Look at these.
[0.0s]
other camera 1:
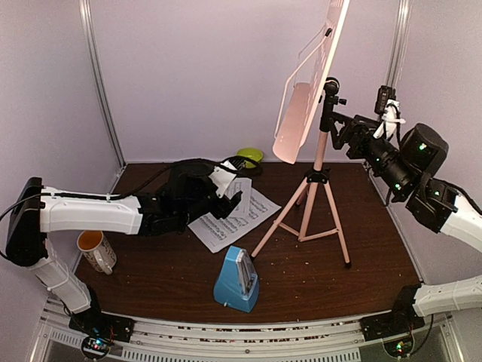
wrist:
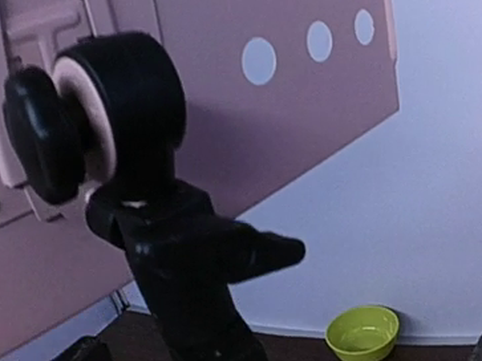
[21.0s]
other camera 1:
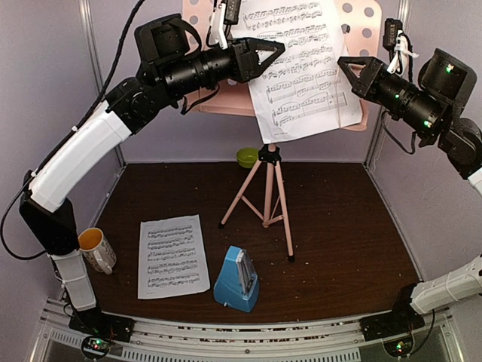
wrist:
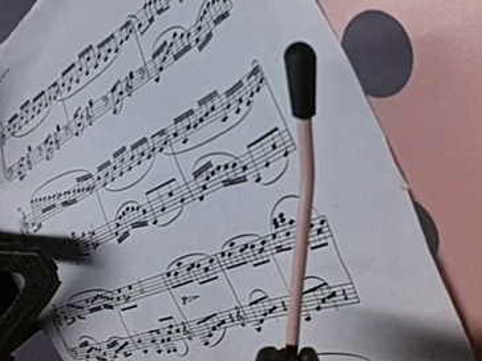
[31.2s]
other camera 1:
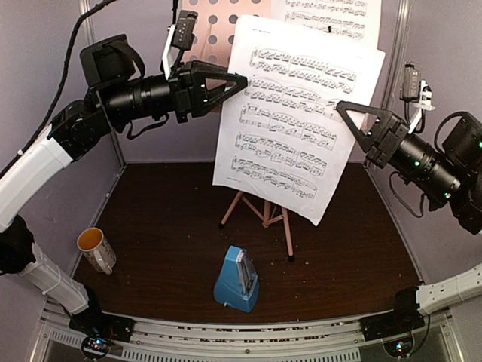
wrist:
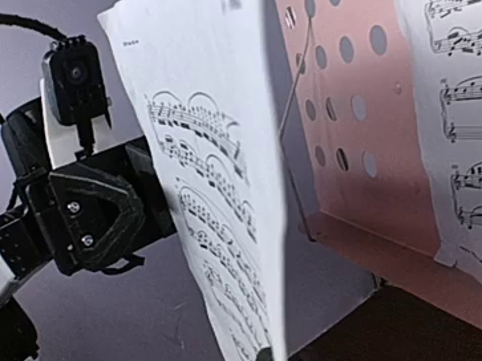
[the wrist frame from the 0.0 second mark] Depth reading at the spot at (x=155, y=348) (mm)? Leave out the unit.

831

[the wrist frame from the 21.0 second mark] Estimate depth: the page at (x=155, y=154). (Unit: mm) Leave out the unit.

152

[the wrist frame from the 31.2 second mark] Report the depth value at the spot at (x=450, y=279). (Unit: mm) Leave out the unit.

241

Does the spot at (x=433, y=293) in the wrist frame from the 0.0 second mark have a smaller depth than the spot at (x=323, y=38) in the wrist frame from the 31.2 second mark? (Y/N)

N

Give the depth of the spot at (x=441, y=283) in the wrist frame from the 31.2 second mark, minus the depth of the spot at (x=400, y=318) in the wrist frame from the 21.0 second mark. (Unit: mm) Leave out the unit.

135

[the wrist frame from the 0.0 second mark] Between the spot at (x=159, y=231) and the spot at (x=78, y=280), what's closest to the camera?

spot at (x=159, y=231)

